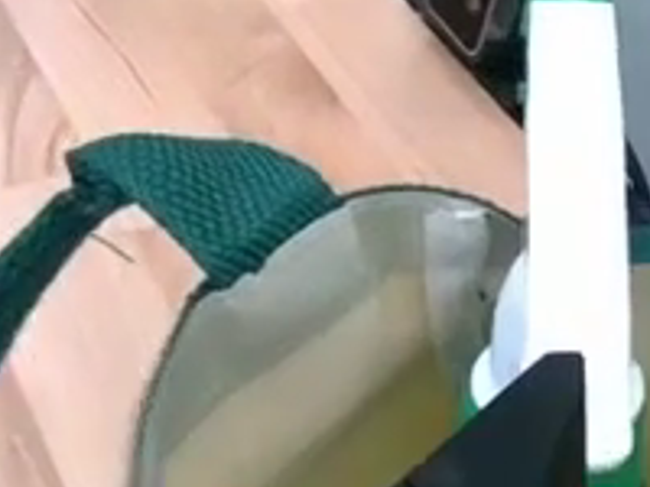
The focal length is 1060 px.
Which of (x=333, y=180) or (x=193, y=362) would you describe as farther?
(x=333, y=180)

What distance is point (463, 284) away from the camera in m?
0.177

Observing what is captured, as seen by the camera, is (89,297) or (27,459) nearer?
(27,459)

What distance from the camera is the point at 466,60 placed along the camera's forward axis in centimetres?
42.8

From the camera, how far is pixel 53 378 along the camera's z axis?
0.326 m

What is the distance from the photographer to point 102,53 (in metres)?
0.428

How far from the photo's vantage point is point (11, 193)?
1.232 ft

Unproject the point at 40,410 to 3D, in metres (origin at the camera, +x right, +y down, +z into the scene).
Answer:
(-0.075, 0.046, 0.319)

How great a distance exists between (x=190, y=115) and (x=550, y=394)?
0.326 metres

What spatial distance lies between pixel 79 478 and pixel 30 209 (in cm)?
10.3

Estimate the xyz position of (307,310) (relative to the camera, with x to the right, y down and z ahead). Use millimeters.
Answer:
(-2, 10, 172)

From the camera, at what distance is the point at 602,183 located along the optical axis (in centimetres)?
14.3

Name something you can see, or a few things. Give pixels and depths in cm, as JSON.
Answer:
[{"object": "green-and-white spray bottle", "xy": [580, 251], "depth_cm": 13.7}]

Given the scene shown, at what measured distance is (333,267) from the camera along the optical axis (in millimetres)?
175

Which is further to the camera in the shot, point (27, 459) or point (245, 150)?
point (27, 459)

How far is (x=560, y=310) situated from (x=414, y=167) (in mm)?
263

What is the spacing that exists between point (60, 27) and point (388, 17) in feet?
0.417

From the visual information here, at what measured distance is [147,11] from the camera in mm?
447
